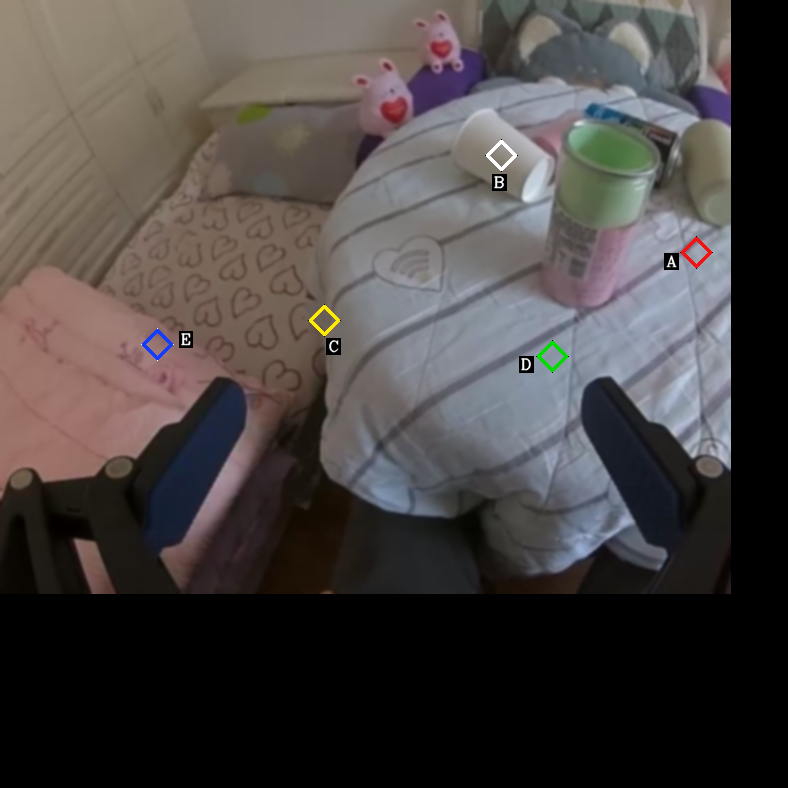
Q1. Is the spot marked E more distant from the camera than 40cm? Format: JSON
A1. {"result": true}

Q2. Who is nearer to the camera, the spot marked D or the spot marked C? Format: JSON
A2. {"result": "spot marked D"}

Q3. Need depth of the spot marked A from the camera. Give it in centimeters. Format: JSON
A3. {"result_cm": 28.6}

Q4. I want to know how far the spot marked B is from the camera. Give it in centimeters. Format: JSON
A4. {"result_cm": 35.2}

